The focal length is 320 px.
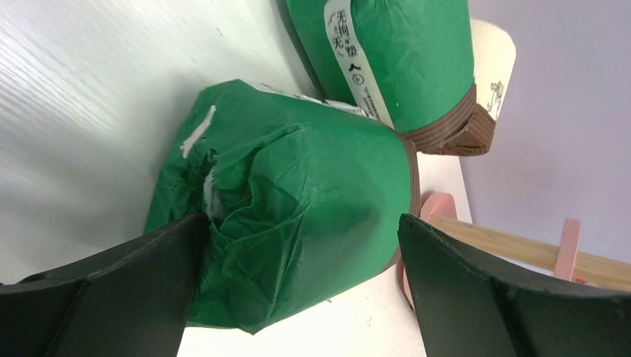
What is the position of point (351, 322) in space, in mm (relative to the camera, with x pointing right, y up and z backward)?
(46, -170, -390)

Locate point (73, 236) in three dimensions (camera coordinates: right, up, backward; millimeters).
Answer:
(-112, -25, -148)

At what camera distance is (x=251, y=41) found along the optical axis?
205 mm

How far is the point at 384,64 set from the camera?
0.193 meters

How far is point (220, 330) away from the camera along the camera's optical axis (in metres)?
0.230

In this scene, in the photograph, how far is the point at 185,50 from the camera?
0.172 metres

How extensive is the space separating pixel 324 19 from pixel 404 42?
49 mm

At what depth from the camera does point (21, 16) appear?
12.2 cm

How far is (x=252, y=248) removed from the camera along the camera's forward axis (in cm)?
12.2

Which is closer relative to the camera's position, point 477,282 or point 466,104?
point 477,282

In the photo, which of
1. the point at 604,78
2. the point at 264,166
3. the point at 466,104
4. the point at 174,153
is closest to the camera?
the point at 264,166

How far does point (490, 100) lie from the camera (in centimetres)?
30.7

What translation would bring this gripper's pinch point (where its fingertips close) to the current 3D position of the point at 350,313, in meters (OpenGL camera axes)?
(0.048, -0.138, -0.232)

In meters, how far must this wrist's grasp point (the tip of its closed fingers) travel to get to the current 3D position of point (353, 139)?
0.044

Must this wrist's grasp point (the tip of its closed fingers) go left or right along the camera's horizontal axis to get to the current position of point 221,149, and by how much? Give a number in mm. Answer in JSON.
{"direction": "left", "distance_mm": 34}

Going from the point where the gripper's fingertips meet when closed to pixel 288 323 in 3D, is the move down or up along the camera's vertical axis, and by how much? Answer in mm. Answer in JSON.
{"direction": "down", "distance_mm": 110}

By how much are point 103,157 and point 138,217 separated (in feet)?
0.117

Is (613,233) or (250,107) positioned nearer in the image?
(250,107)

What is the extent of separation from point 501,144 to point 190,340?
558 millimetres

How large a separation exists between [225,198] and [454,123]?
0.176m

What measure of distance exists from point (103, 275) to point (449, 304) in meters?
0.092

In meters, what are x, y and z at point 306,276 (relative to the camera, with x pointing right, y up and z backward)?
(-0.003, -0.037, -0.126)

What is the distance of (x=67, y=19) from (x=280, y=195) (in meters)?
0.116

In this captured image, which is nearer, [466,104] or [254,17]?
[254,17]

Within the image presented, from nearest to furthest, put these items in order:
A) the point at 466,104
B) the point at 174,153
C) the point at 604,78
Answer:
the point at 174,153
the point at 466,104
the point at 604,78

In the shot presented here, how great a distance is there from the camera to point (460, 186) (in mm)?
662

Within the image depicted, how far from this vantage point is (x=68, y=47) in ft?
0.439
